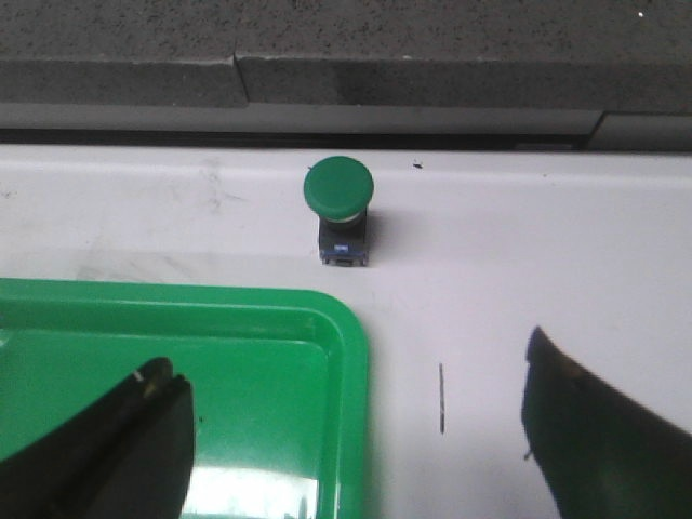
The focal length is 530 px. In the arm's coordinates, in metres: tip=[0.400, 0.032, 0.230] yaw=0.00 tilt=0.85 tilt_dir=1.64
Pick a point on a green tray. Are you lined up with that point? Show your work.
Green tray: pixel (273, 361)
Where the gripper would land if lowered straight down: (383, 478)
Gap right in the picture ≈ -0.064 m
Gap up in the picture ≈ 0.065 m
Picture right, in the arm's axes = (cos(yaw), sin(yaw)) = (cos(0.00), sin(0.00)) = (1.000, 0.000)
Picture up, in the arm's axes = (-sin(yaw), cos(yaw)) = (0.000, 1.000)
Move = gap right × picture right + gap up × picture up = -0.064 × (1.000, 0.000) + 0.065 × (0.000, 1.000) = (-0.064, 0.065) m
Target = tip + move = (0.400, 0.032) + (-0.064, 0.065) = (0.336, 0.097) m
Length of the move = √((-0.064)² + 0.065²) = 0.091 m
Lined up (within 0.02 m)? 0.091 ≥ 0.02, so no
